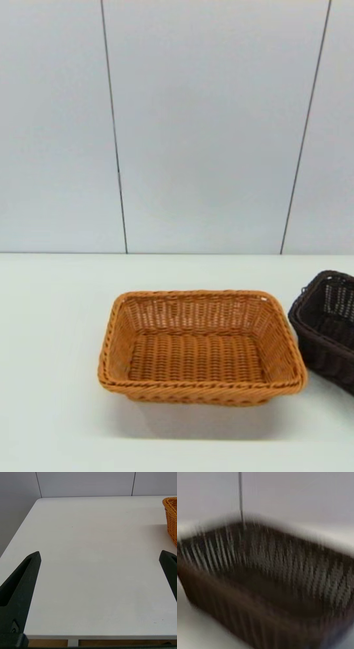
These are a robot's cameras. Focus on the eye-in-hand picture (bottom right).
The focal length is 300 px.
Operator: Is the point at (330, 477) nearer to the camera than the point at (279, 607), or the other way round? Answer in a sentence.
Robot: For the point at (279, 607) versus the point at (330, 477), closer to the camera is the point at (279, 607).
Operator: I want the one farther from the camera, the point at (302, 590) or the point at (280, 505). Answer in a sentence.
Robot: Comparing how far the point at (302, 590) and the point at (280, 505) are from the camera, the farther is the point at (280, 505).
Operator: Next, the distance between the dark basket at (283, 603) and the point at (257, 629). A rough figure will do. Reply in plain English.
Robot: Straight-line distance, the dark basket at (283, 603) to the point at (257, 629): 14 centimetres.
Operator: I need the actual distance from the point at (330, 477) to the point at (280, 505), not the on-screen one. A rough figure will do. Answer in a sentence.
Robot: Going straight from the point at (330, 477) to the point at (280, 505) covers 13 centimetres.
Operator: How far from the camera would you say the dark basket at (283, 603) is? A rough figure will do. Answer in a sentence.
Robot: From the viewpoint of this photo, the dark basket at (283, 603) is 48 centimetres away.
